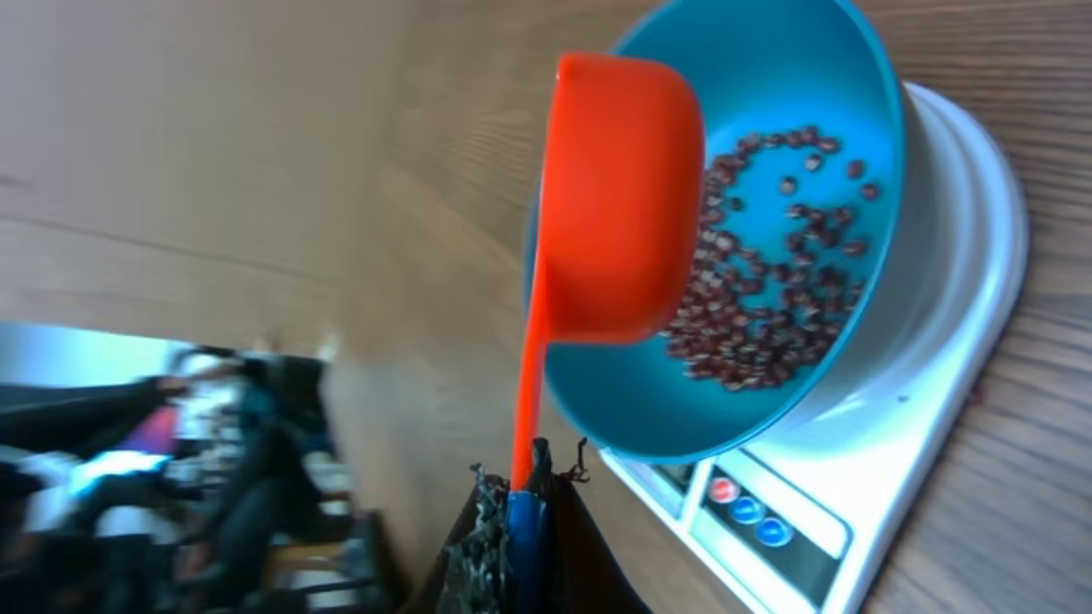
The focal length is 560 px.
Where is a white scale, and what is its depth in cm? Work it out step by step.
Location: (794, 526)
Edge pixels: (704, 563), (1017, 184)
Span in the image = √((1017 - 704)² + (563 - 184)²) = 492 px
True span ≈ 19.4 cm
Distance = focal length · true span / span in the image = 560 · 19.4 / 492 = 22.1 cm
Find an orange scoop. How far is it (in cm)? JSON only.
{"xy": [623, 137], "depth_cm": 9.9}
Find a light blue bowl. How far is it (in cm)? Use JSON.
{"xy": [782, 65], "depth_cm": 21.0}
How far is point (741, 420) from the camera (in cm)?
20.6
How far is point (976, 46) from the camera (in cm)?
21.2
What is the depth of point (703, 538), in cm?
25.9
